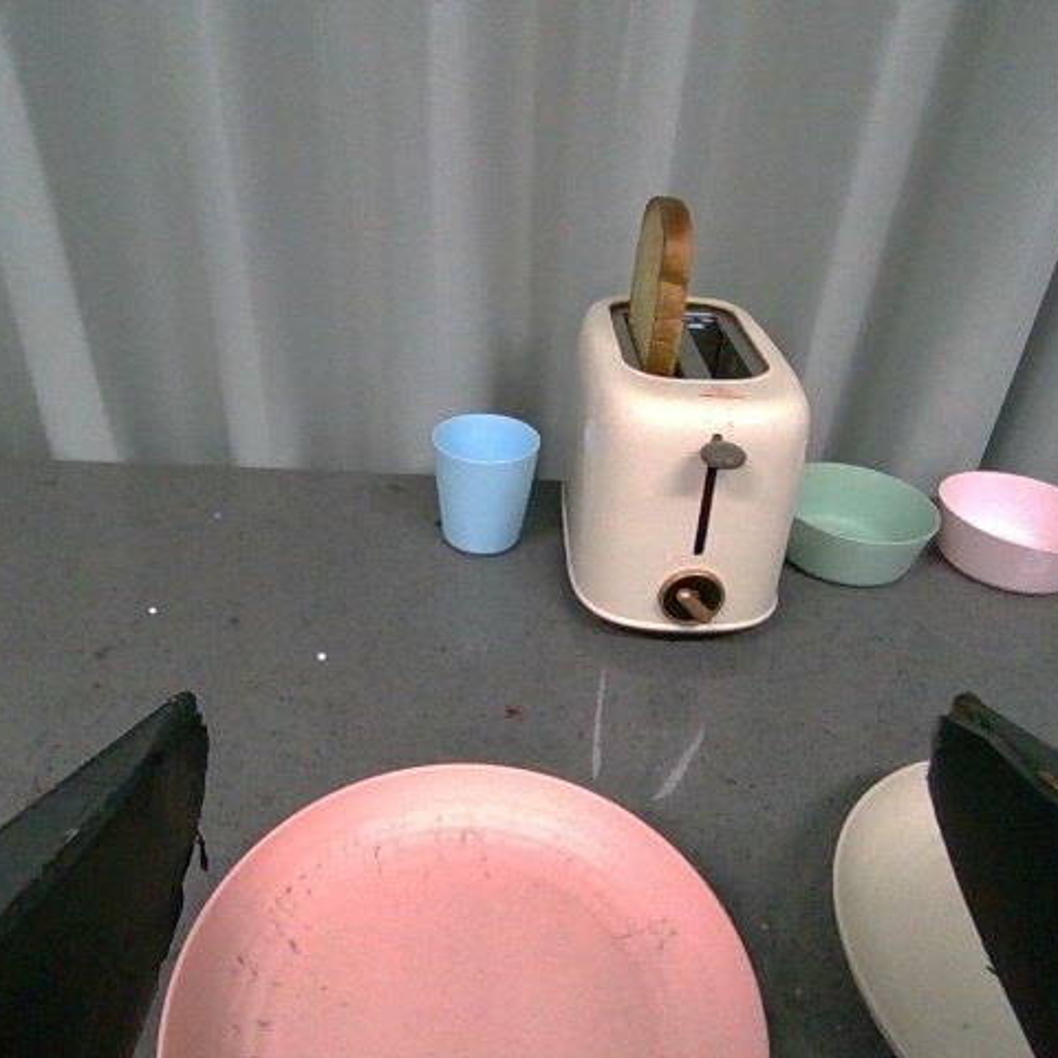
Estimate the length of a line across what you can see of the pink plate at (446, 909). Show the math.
Physical size ≈ 21.8 cm
Edges: (203, 911), (724, 911)
Size in pixels = 724 - 203 = 521 px
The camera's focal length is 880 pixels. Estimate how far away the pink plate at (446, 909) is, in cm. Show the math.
Depth = focal length × physical size / size in pixels = 880 × 21.8 / 521 = 36.8 cm
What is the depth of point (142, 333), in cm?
72.3
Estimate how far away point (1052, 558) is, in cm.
60.1
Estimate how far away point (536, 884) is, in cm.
40.7
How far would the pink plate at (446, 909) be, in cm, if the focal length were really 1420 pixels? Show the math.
Depth = focal length × physical size / size in pixels = 1420 × 21.8 / 521 = 59.4 cm
